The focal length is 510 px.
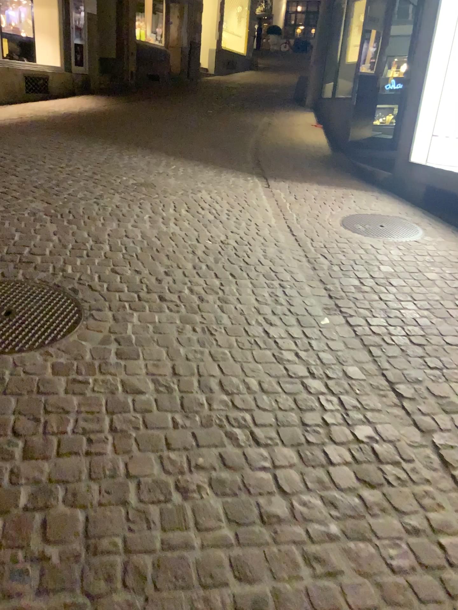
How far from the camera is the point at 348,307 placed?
303cm

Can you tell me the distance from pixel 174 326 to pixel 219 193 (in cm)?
249

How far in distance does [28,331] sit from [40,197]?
1.88 metres

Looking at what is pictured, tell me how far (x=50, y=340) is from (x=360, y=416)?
1.39 m

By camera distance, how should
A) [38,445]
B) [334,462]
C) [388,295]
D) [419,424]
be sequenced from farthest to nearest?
[388,295] > [419,424] > [334,462] > [38,445]

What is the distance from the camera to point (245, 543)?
4.91 ft

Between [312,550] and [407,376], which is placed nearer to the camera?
[312,550]

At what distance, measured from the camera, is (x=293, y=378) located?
231cm

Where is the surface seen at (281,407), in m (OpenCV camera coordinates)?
(0.22, 0.45, 2.11)

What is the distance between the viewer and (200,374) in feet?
7.30

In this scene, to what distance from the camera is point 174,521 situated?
5.00 feet

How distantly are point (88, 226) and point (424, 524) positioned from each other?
2725 mm

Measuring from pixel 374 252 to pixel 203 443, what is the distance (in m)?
2.52

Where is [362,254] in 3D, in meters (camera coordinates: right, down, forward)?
(1.01, -0.33, 3.82)

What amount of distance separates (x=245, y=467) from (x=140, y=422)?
16.6 inches

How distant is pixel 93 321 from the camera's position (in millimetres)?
2451

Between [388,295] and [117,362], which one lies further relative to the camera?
[388,295]

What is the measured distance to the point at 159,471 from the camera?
1.69 metres

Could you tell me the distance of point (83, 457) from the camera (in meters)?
1.69

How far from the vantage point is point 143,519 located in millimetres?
1512

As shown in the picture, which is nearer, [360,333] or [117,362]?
[117,362]

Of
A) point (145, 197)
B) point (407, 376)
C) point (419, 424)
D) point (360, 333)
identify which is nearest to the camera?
point (419, 424)

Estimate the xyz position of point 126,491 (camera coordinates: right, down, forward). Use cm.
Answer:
(-32, 61, 160)
